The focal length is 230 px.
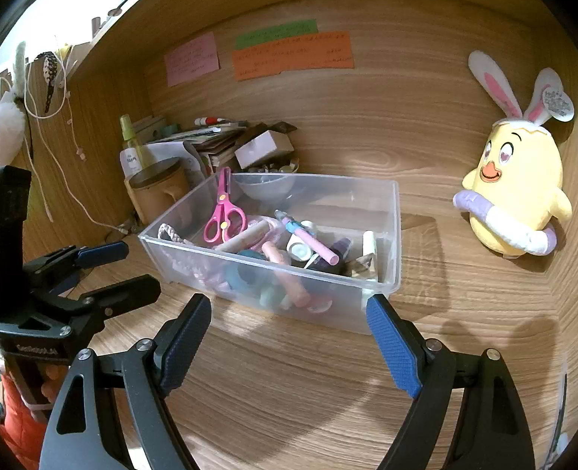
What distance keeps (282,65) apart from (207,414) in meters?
0.455

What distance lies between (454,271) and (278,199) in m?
0.249

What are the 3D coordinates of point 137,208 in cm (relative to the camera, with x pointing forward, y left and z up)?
(37.6, 29.3, 5.1)

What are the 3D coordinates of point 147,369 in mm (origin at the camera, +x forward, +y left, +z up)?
(57, 47, -45)

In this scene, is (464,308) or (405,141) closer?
(464,308)

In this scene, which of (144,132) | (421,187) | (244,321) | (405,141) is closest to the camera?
(244,321)

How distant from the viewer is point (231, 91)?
35.9cm

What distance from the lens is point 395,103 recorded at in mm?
278

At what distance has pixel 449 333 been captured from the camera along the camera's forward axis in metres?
0.160

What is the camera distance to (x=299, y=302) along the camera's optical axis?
0.182 metres

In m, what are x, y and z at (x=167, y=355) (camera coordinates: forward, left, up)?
(0.066, 0.043, -0.043)

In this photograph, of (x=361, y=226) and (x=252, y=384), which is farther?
(x=361, y=226)

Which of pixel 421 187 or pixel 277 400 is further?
pixel 421 187

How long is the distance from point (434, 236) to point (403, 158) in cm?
13.8

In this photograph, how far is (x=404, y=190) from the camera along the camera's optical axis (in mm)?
354

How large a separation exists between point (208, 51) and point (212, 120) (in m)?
0.146

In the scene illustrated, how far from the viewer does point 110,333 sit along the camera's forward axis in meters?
0.202

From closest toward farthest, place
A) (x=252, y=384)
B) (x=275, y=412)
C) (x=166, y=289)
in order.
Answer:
(x=275, y=412) → (x=252, y=384) → (x=166, y=289)

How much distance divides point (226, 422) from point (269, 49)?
1.567 feet

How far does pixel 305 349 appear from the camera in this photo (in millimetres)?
180

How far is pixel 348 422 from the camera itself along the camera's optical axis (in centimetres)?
12.3

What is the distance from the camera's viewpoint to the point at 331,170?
0.388 metres

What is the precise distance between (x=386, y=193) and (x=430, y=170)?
143mm
